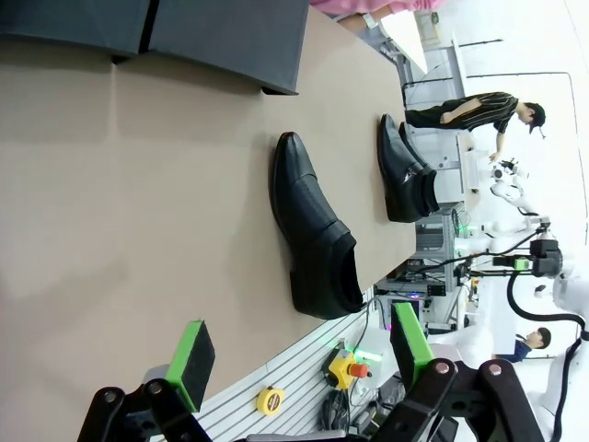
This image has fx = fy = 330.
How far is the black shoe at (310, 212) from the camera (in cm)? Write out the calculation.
True size ~ 26.3 cm
Opposite edges: (292, 132), (335, 318)
Size in pixels = sqrt((335 - 292)**2 + (318 - 132)**2) = 191 px
Distance from the camera = focal length * true size / size in pixels = 330 * 26.3 / 191 = 45.4 cm
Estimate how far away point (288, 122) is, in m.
0.49
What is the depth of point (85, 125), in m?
0.25
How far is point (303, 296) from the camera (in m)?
0.47
